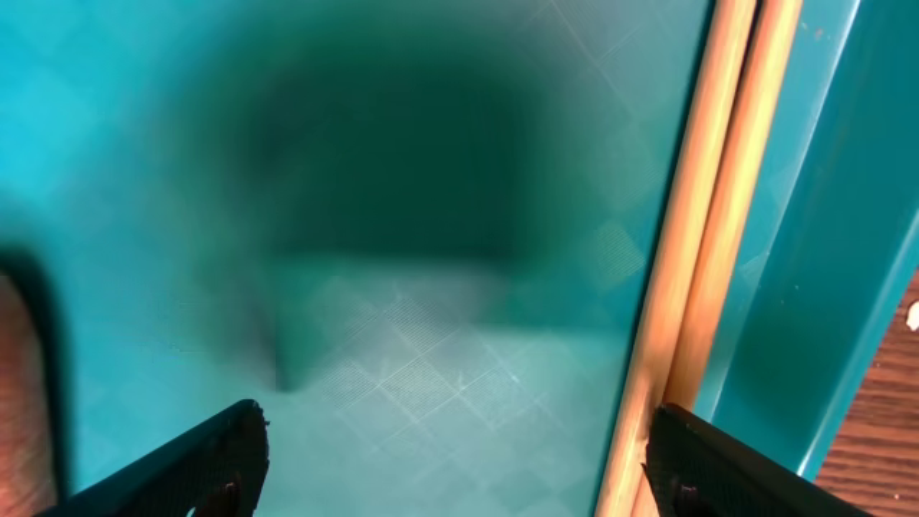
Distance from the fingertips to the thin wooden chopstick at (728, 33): 89 mm.
